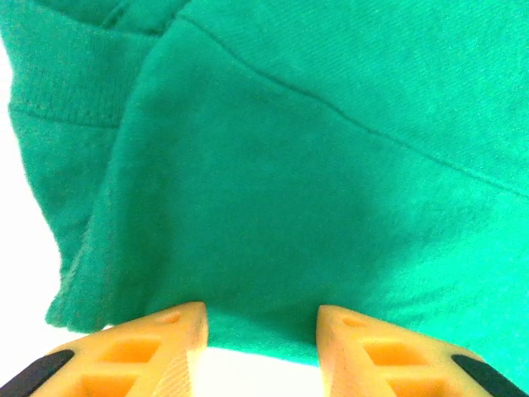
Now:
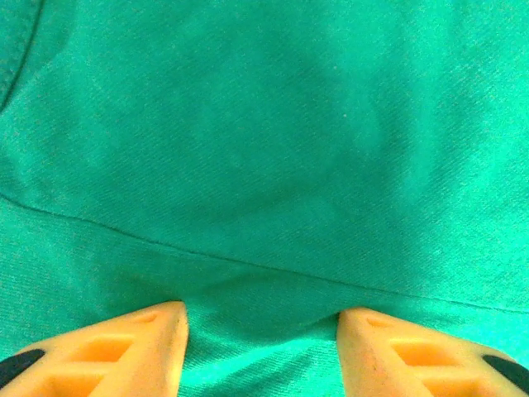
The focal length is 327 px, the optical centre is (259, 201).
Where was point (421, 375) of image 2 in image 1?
on the gripper
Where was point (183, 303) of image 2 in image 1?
moved
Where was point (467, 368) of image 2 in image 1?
on the gripper
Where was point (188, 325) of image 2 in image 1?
moved
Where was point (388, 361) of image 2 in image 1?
on the gripper
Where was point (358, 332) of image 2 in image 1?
on the gripper
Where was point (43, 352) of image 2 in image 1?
on the gripper
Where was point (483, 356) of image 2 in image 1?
on the gripper
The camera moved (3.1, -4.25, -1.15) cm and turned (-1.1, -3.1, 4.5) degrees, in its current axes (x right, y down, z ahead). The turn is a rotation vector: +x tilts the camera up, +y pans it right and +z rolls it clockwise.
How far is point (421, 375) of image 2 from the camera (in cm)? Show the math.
Same point in image 1: it moves with the camera, so can't triangulate
Estimated depth ≈ 5.9 cm
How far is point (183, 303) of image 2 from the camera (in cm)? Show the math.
Same point in image 1: it moved, so can't triangulate
Estimated depth ≈ 9.1 cm
